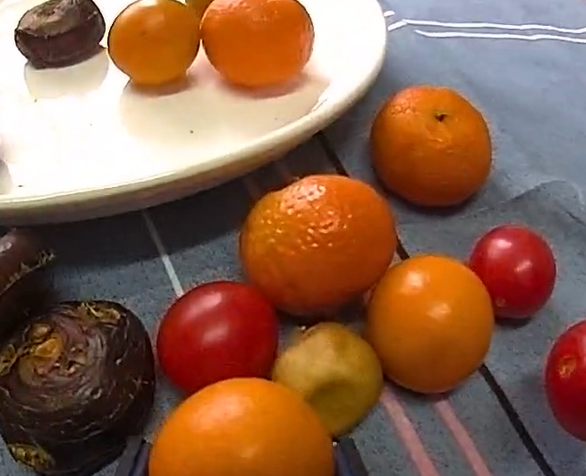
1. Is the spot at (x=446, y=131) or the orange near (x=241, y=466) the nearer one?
The orange near (x=241, y=466).
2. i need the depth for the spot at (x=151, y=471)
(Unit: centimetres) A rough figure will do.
10 cm.
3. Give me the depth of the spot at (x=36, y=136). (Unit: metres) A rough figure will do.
0.19 m.
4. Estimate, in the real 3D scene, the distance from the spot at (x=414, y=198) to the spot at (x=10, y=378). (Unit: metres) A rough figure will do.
0.14 m.
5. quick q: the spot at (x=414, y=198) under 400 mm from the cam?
Yes.
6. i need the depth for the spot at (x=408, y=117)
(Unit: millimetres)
180 mm.
